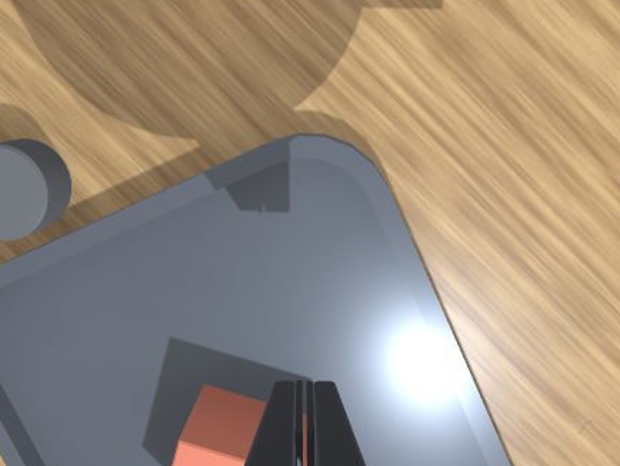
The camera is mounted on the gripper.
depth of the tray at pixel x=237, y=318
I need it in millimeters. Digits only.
245

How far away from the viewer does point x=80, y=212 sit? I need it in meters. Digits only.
0.242

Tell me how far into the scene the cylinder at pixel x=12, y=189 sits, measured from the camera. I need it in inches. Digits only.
8.6

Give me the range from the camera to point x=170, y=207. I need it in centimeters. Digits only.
22.6

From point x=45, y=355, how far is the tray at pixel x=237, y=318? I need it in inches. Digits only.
3.1

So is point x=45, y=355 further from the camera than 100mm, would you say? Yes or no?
yes

